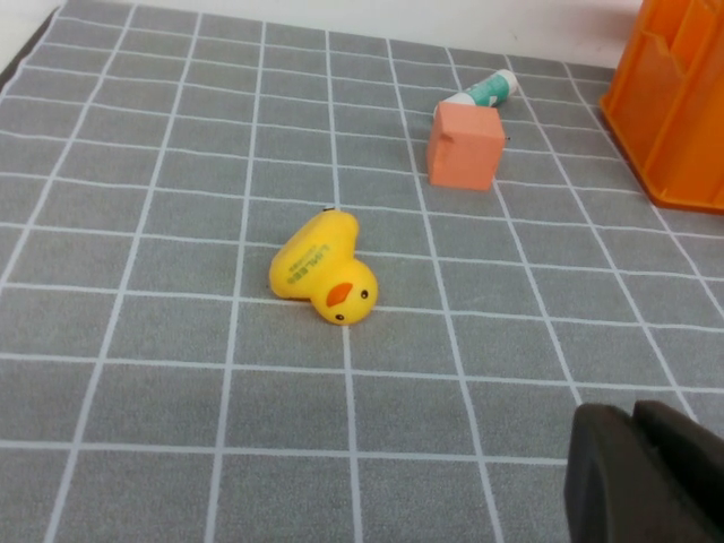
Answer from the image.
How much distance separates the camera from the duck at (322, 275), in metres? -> About 0.296 metres.
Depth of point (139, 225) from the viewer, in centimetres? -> About 34.4 centimetres from the camera.
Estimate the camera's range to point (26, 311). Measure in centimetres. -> Estimated at 29.1 centimetres.
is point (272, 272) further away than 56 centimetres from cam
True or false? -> false
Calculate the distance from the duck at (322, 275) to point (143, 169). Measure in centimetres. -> It's about 14.9 centimetres.
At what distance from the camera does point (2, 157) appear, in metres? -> I'd estimate 0.373 metres.
